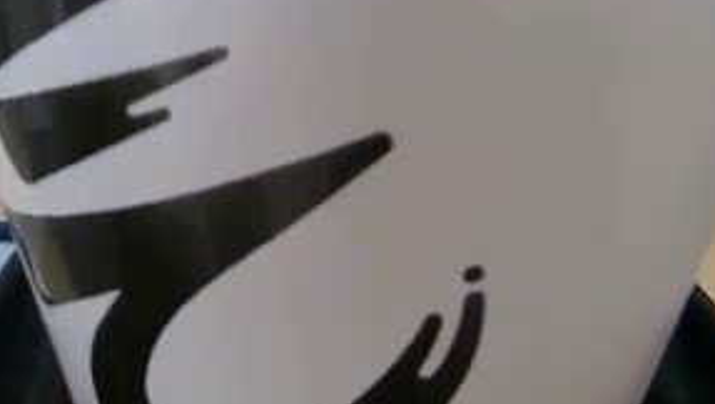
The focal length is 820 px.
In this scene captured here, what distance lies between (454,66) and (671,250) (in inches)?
1.10

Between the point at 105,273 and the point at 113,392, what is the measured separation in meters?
0.013

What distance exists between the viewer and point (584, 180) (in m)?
0.063

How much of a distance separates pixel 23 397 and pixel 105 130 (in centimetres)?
3.7

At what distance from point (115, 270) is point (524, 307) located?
0.109ft

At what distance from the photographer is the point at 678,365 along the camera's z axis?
0.307 feet

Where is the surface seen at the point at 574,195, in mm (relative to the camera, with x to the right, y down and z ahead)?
(16, 0, 64)

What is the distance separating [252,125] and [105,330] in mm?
25

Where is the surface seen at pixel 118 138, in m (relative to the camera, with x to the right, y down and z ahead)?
(-0.018, -0.005, 0.060)

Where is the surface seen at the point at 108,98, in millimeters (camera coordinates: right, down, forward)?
(-18, -8, 59)

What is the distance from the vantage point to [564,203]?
0.064 meters

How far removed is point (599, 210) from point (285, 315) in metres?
0.025

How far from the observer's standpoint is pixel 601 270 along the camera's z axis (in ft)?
0.224

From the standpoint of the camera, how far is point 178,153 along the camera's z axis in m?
0.059

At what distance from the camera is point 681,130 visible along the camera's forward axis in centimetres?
6.5

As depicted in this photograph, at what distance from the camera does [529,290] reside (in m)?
0.067

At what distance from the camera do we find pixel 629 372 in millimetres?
78

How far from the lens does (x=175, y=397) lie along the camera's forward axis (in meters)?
0.070
